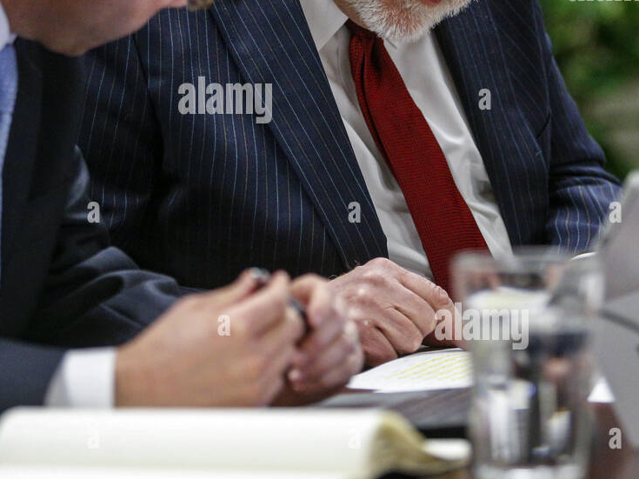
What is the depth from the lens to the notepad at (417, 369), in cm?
267.7
